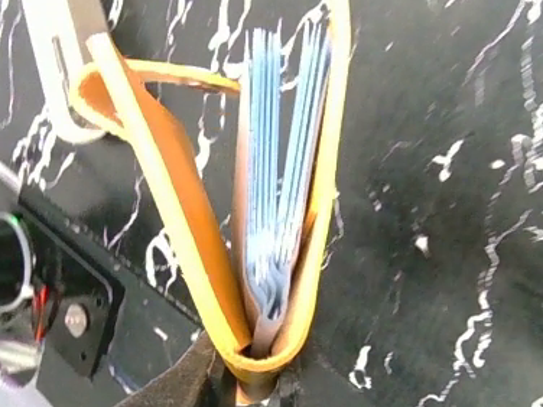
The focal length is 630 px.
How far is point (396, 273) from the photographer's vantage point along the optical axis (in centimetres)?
26.1

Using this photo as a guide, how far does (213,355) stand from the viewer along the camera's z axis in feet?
0.370

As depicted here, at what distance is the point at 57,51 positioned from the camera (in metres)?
0.363

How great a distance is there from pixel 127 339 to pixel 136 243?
2.43 inches

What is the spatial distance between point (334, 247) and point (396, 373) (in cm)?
6.1

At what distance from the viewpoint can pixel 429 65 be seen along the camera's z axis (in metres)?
0.252

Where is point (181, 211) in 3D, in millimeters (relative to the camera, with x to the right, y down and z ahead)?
(-15, 2, 106)

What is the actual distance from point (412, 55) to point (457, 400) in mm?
140

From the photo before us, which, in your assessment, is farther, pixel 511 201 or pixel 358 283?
pixel 358 283

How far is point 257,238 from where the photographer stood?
11.9cm

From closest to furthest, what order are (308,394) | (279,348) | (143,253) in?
(308,394), (279,348), (143,253)

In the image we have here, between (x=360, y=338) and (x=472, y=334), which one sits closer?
(x=472, y=334)

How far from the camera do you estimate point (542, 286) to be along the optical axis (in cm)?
22.3

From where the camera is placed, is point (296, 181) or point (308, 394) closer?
point (308, 394)

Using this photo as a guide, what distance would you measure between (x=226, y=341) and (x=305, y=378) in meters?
0.017

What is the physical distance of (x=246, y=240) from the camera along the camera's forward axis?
0.120 m

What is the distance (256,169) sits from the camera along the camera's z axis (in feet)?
0.402

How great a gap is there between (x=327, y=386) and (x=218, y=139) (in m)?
0.238

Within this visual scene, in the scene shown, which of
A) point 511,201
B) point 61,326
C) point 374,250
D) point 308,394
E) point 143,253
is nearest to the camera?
point 308,394

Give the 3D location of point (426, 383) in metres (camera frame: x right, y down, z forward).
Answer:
(0.064, 0.074, 0.251)

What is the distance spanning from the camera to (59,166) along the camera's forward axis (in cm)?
41.0

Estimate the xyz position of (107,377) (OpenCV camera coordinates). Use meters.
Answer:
(-0.102, 0.108, 0.383)

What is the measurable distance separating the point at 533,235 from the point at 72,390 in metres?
0.311
